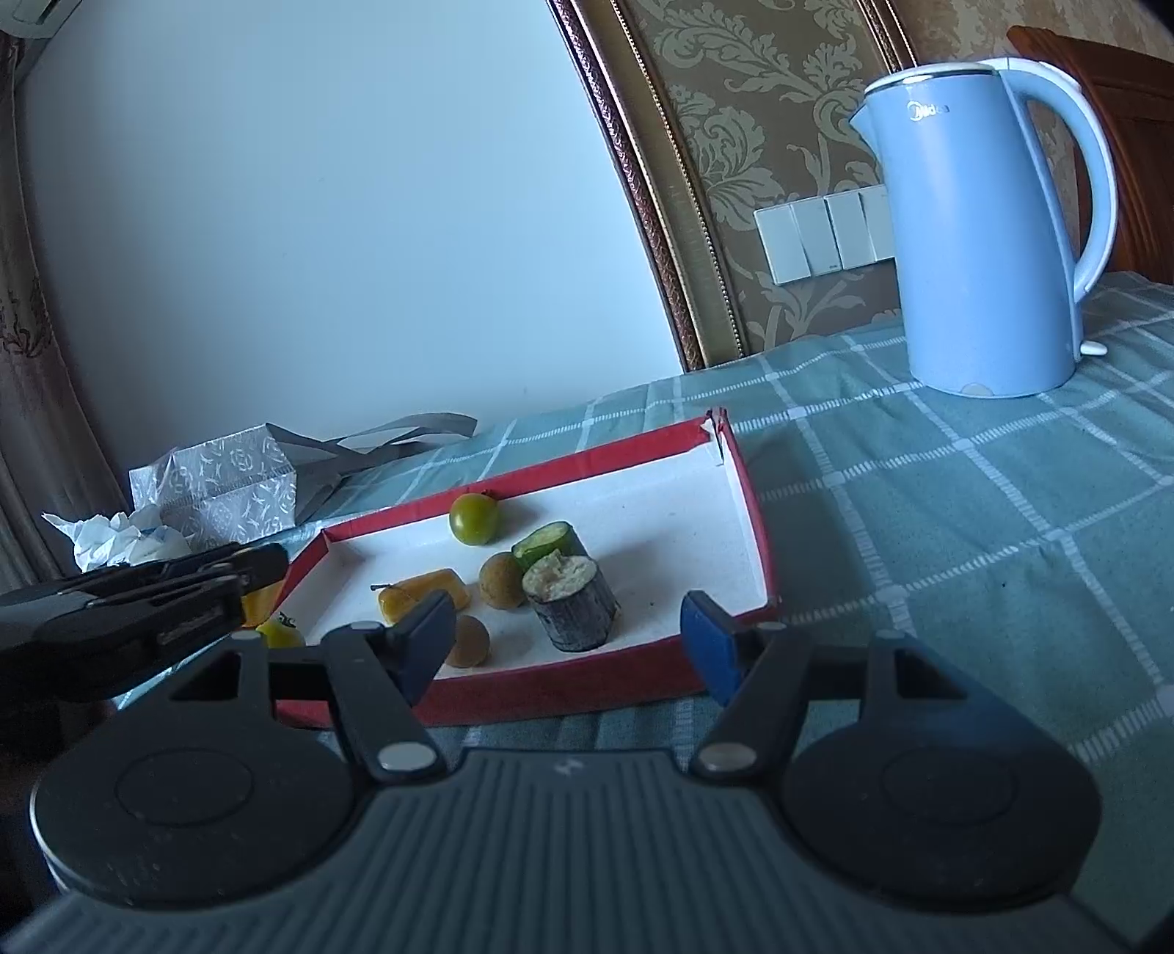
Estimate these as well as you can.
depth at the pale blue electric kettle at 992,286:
0.262 m.
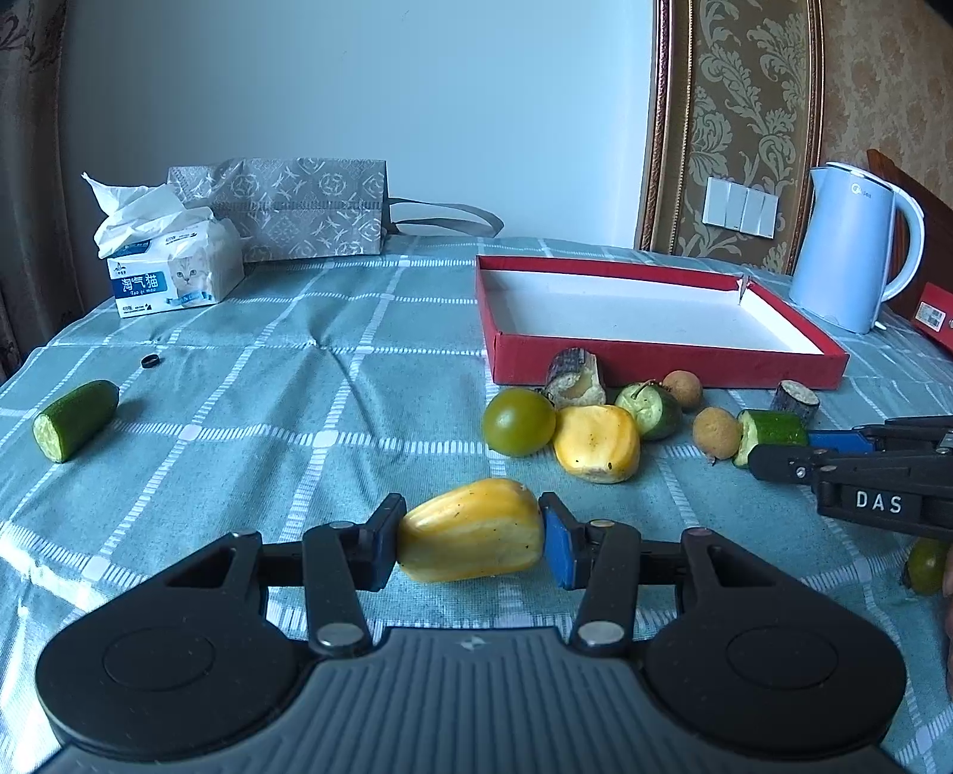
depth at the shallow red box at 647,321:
0.378 m.
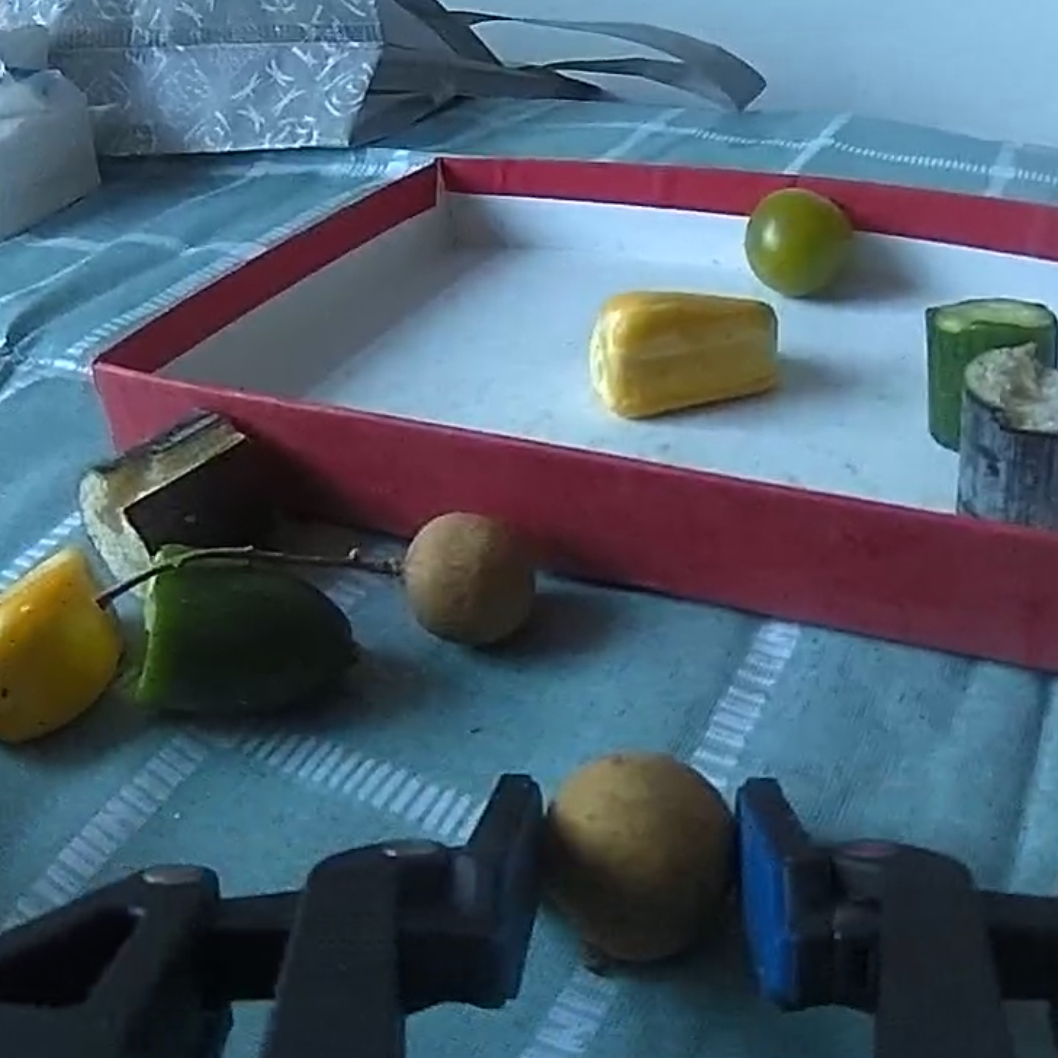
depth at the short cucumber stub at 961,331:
0.243 m.
